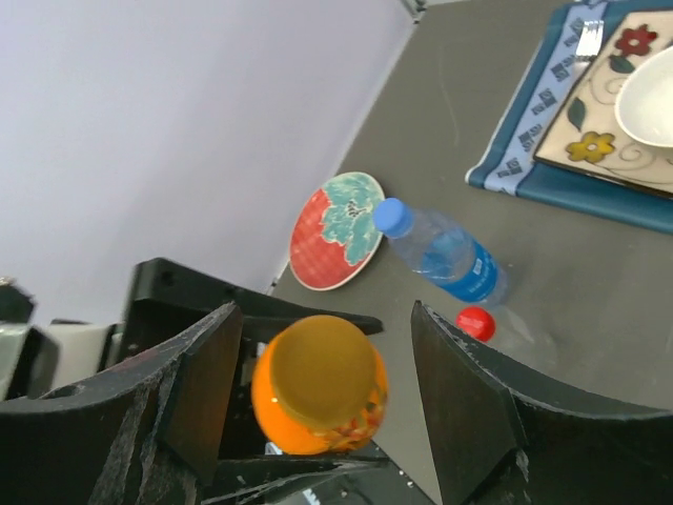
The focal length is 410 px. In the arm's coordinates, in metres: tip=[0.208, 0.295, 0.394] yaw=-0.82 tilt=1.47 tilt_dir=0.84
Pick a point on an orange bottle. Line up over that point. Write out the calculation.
Orange bottle: at (319, 378)
Going straight down, the gripper lands at: (340, 318)
Error right in the image ≈ -0.010 m
Error up in the image ≈ -0.021 m
Image right, in the arm's axes = (cos(yaw), sin(yaw)) = (cos(-0.82), sin(-0.82)) = (0.682, -0.731)
Image up, in the arm's axes = (-sin(yaw), cos(yaw)) = (0.731, 0.682)
Move = error right · image right + error up · image up = -0.010 · (0.682, -0.731) + (-0.021) · (0.731, 0.682) = (-0.022, -0.007) m
Goal = tip + move = (0.208, 0.295) + (-0.022, -0.007) = (0.186, 0.288) m
Length of the move = √((-0.022)² + (-0.007)²) = 0.023 m
Lined up already (within 0.02 m)? 0.023 ≥ 0.02, so no
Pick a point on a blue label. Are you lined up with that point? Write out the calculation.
Blue label: at (475, 286)
Going straight down, the gripper lands at: (340, 318)
Error right in the image ≈ -0.048 m (measured in the arm's xy plane; from this camera angle, the point appears right of the landing spot)
Error up in the image ≈ 0.145 m
Image right, in the arm's axes = (cos(yaw), sin(yaw)) = (cos(-0.82), sin(-0.82)) = (0.682, -0.731)
Image up, in the arm's axes = (-sin(yaw), cos(yaw)) = (0.731, 0.682)
Move = error right · image right + error up · image up = -0.048 · (0.682, -0.731) + 0.145 · (0.731, 0.682) = (0.073, 0.134) m
Goal = tip + move = (0.208, 0.295) + (0.073, 0.134) = (0.281, 0.429) m
Length of the move = √(0.073² + 0.134²) = 0.153 m
Lined up (within 0.02 m)? 0.153 ≥ 0.02, so no
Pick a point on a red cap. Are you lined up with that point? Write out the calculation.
Red cap: at (475, 321)
Going straight down, the gripper lands at: (340, 318)
Error right in the image ≈ -0.026 m (measured in the arm's xy plane; from this camera angle, the point appears right of the landing spot)
Error up in the image ≈ 0.073 m
Image right, in the arm's axes = (cos(yaw), sin(yaw)) = (cos(-0.82), sin(-0.82)) = (0.682, -0.731)
Image up, in the arm's axes = (-sin(yaw), cos(yaw)) = (0.731, 0.682)
Move = error right · image right + error up · image up = -0.026 · (0.682, -0.731) + 0.073 · (0.731, 0.682) = (0.036, 0.069) m
Goal = tip + move = (0.208, 0.295) + (0.036, 0.069) = (0.244, 0.364) m
Length of the move = √(0.036² + 0.069²) = 0.078 m
Lined up (within 0.02 m)? 0.078 ≥ 0.02, so no
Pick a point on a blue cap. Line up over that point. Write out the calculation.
Blue cap: at (393, 216)
Going straight down, the gripper lands at: (340, 318)
Error right in the image ≈ -0.056 m (measured in the arm's xy plane; from this camera angle, the point appears right of the landing spot)
Error up in the image ≈ 0.159 m
Image right, in the arm's axes = (cos(yaw), sin(yaw)) = (cos(-0.82), sin(-0.82)) = (0.682, -0.731)
Image up, in the arm's axes = (-sin(yaw), cos(yaw)) = (0.731, 0.682)
Move = error right · image right + error up · image up = -0.056 · (0.682, -0.731) + 0.159 · (0.731, 0.682) = (0.078, 0.149) m
Goal = tip + move = (0.208, 0.295) + (0.078, 0.149) = (0.286, 0.444) m
Length of the move = √(0.078² + 0.149²) = 0.168 m
Lined up already (within 0.02 m)? 0.168 ≥ 0.02, so no
